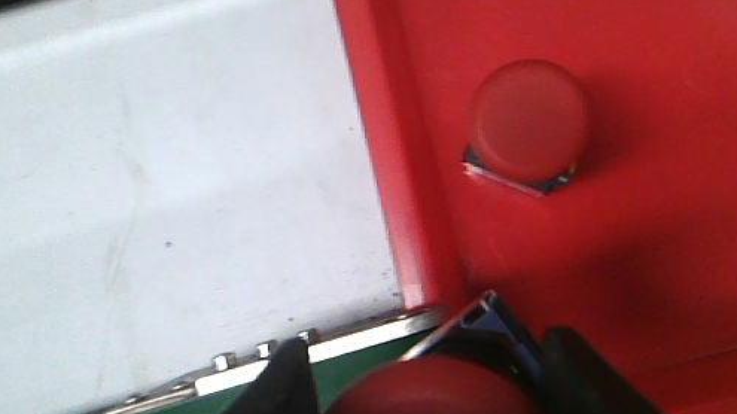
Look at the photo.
What width must the gripper clear to close on the red button seen at [530, 112]? 3.4 centimeters
Range to the red button seen at [530, 112]? 22.2 centimeters
